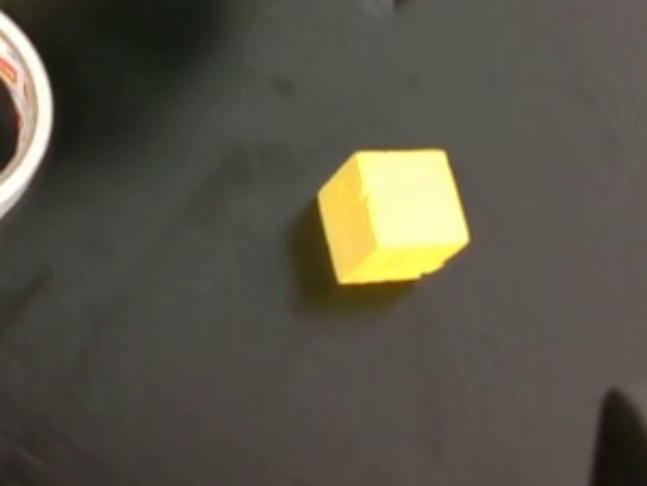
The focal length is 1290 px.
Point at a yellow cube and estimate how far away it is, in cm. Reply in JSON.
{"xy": [395, 221], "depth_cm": 45.4}
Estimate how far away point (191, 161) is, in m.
0.48
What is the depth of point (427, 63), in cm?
54.4
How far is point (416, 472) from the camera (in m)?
0.46
